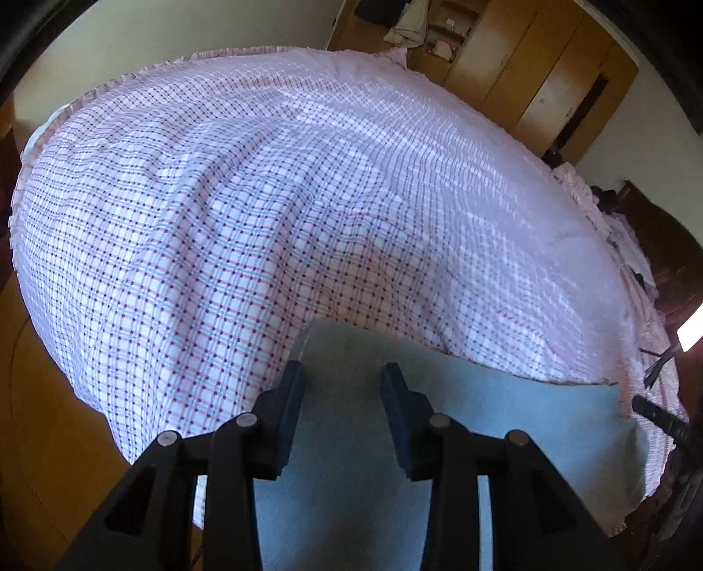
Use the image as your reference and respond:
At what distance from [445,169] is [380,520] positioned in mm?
326

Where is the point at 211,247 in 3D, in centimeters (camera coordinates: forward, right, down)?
(14.2, -7.5, -3.0)

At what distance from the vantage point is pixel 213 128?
17.3cm

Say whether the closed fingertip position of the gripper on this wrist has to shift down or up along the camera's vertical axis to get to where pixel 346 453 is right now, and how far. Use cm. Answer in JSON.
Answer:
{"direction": "down", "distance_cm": 3.9}

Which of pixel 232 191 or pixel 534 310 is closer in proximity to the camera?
pixel 232 191

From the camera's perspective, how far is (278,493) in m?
0.096

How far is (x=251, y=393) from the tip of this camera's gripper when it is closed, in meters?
0.047

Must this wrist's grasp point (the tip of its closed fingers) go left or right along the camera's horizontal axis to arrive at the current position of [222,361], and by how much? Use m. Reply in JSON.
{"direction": "left", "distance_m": 0.060}

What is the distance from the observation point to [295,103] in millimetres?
242

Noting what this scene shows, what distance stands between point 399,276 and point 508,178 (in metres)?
0.385

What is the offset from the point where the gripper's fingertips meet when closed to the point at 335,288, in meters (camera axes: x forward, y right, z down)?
(0.028, -0.003, -0.040)

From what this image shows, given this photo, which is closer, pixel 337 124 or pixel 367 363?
pixel 367 363

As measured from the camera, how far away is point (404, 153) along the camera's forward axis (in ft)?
0.826

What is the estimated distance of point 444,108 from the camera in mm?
554

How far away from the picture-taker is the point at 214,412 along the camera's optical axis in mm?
115

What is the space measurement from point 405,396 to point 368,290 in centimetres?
8.0

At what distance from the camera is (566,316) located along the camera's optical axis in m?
0.214

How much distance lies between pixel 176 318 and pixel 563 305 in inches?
13.53

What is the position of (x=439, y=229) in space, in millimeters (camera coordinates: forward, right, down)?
(191, 75, -52)

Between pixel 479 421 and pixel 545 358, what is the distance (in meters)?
0.110

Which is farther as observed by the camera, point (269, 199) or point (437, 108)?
point (437, 108)

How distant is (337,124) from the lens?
24.4cm

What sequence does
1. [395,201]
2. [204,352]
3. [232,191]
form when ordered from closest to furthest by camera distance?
[204,352] < [232,191] < [395,201]

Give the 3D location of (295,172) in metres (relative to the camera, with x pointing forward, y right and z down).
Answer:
(0.181, -0.034, -0.092)

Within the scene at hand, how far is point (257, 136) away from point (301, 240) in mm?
103

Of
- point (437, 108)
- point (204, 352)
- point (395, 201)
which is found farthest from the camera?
point (437, 108)

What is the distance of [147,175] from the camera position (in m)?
0.145
